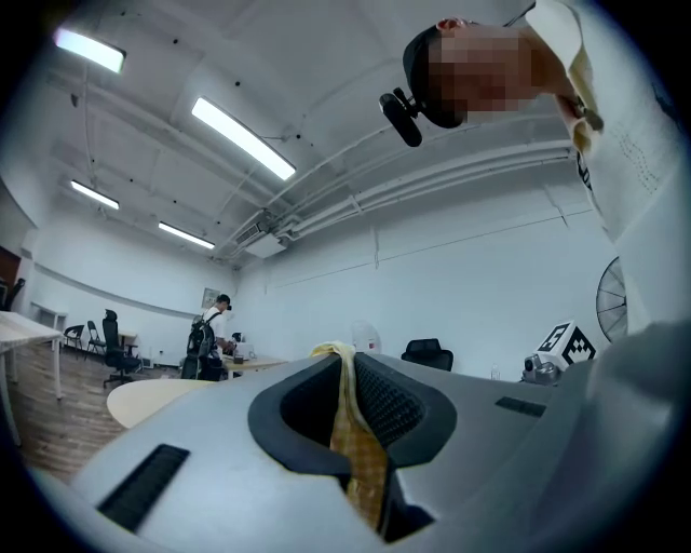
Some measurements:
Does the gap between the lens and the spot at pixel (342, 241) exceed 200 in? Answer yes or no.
no

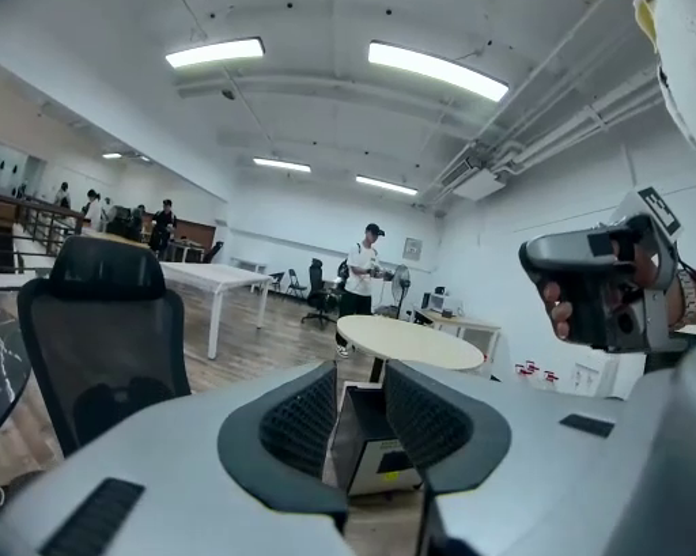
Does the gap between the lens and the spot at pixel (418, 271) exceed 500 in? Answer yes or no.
no

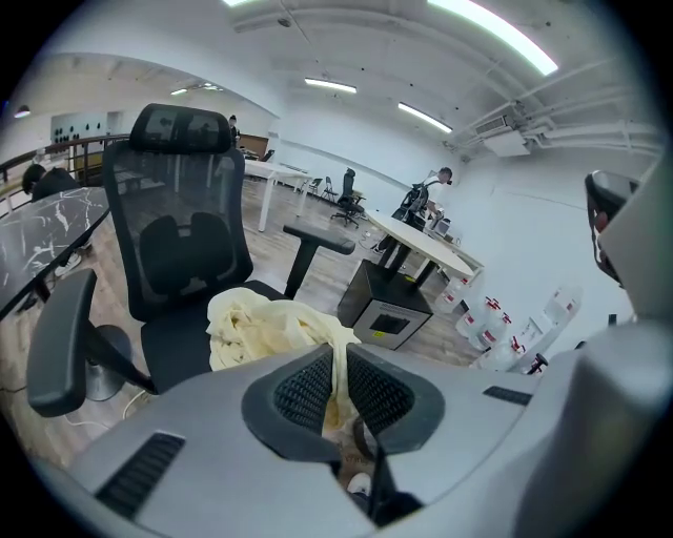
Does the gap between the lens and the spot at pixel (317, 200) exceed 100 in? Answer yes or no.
yes

